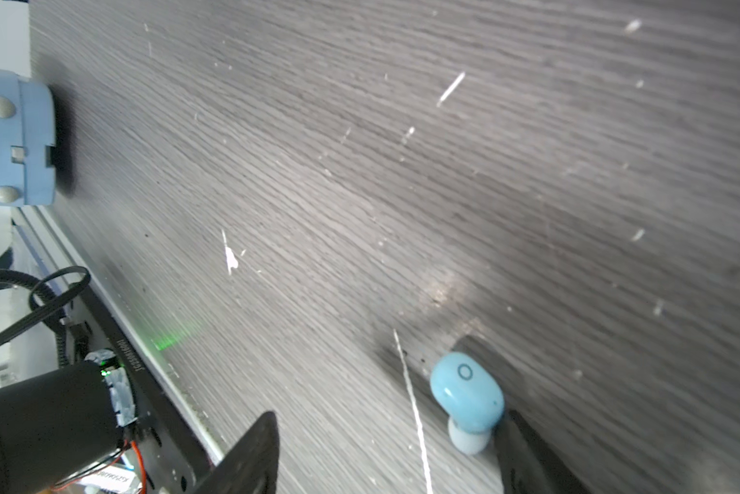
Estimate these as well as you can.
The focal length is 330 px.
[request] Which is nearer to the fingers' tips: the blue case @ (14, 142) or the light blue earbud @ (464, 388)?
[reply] The light blue earbud is nearer.
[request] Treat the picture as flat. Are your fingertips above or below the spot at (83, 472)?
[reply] The fingertips appear above the spot at (83, 472) in the picture.
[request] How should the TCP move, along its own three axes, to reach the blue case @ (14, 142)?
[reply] You'd move 26.3 cm to the left, 4.3 cm up and 17.6 cm forward.
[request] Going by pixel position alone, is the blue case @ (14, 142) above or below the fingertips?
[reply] In the camera image, the blue case @ (14, 142) is above the fingertips.
